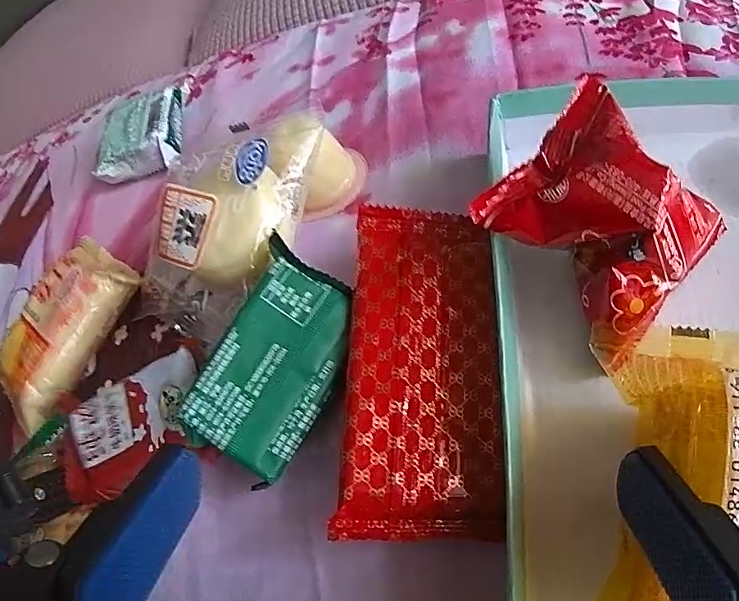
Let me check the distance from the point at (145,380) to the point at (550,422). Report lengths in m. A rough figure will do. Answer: My estimate is 0.16 m.
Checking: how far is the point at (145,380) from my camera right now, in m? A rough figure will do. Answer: 0.19 m, roughly.
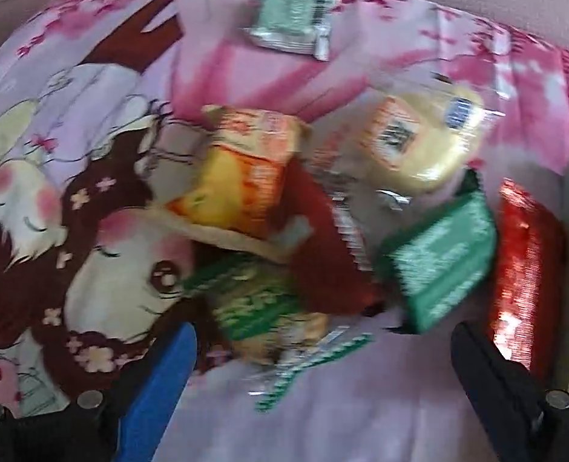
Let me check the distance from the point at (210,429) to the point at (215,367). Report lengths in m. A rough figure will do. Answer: My estimate is 0.03 m.
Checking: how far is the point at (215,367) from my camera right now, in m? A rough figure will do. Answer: 0.18 m, roughly.
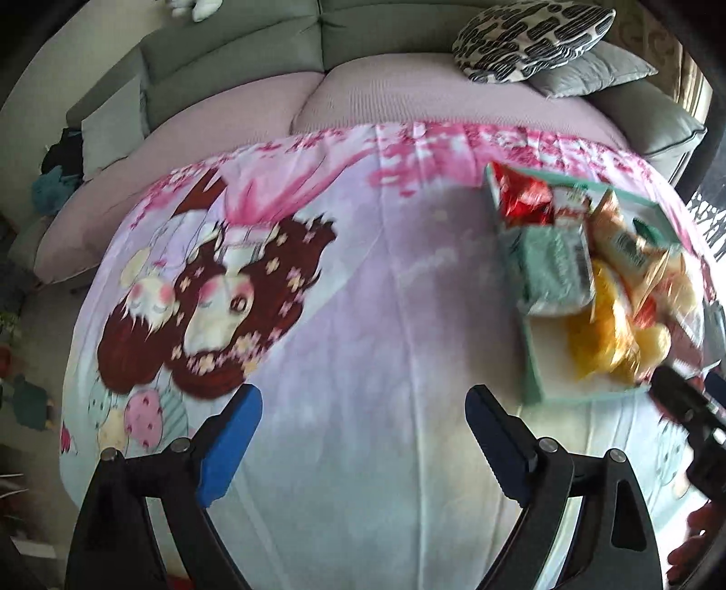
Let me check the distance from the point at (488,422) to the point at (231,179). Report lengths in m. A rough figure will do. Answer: My estimate is 0.40 m.
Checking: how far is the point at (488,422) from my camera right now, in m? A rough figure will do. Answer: 0.09 m, roughly.
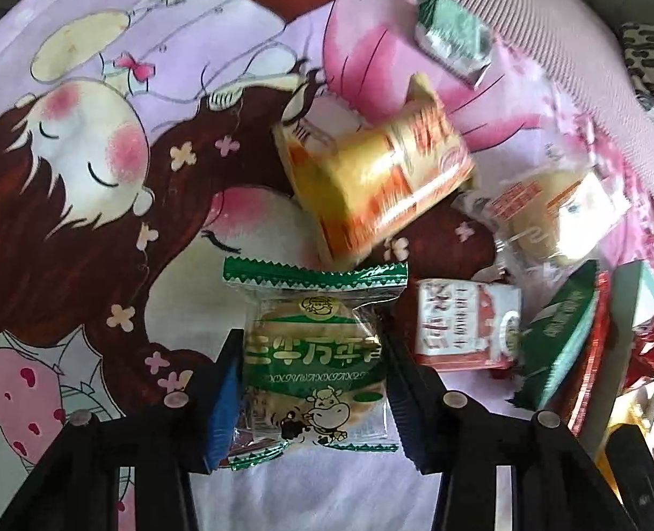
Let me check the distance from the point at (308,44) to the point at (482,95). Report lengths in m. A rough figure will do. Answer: My estimate is 0.13 m.
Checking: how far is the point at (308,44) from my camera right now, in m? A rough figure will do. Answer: 0.16 m, roughly.
